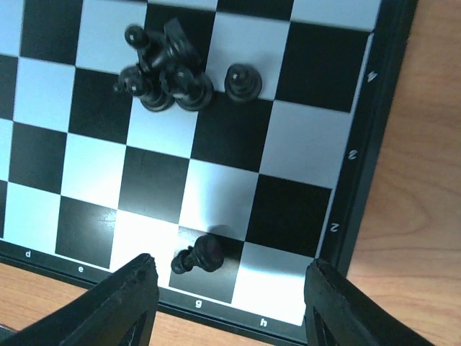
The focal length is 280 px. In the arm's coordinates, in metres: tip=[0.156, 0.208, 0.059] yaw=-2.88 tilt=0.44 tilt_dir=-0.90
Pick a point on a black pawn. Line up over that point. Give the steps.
Black pawn: at (205, 256)
Where the gripper would land: (247, 238)
Gap right in the image ~ -0.016 m
Gap up in the image ~ -0.004 m
Image right, in the arm's axes = (cos(yaw), sin(yaw)) = (cos(-2.88), sin(-2.88)) = (-0.966, -0.259)
Image up, in the arm's axes = (-sin(yaw), cos(yaw)) = (0.259, -0.966)
Move = gap right * image right + gap up * image up = -0.016 * (-0.966, -0.259) + (-0.004) * (0.259, -0.966) = (0.014, 0.008) m
Goal = tip + move = (0.156, 0.208) + (0.014, 0.008) = (0.170, 0.216) m
Length of the move = sqrt(0.014**2 + 0.008**2) = 0.016 m
Lined up before the move (within 0.02 m)? 0.016 < 0.02, so yes
